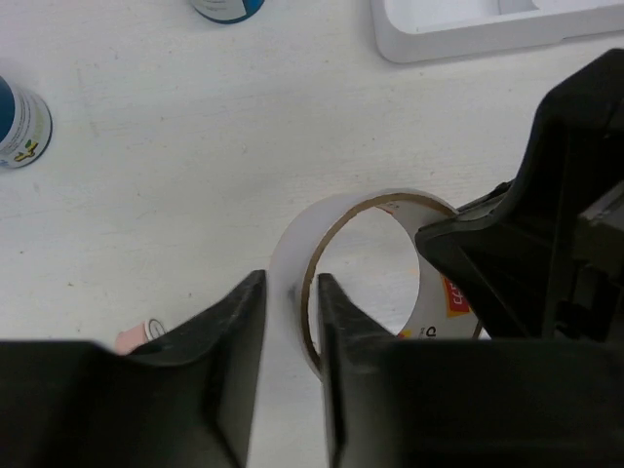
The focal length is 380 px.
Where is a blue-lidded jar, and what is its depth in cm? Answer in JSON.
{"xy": [24, 114], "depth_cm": 27.0}
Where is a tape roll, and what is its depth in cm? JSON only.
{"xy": [443, 314], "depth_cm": 19.8}
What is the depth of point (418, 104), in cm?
28.8
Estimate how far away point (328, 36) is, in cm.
29.3
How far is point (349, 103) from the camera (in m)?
0.291
